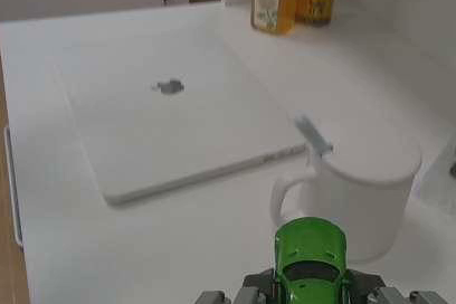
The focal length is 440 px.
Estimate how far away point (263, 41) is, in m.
0.667
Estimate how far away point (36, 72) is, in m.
0.543
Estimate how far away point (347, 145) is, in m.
0.341
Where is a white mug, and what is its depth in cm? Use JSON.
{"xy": [355, 187], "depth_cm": 32.3}
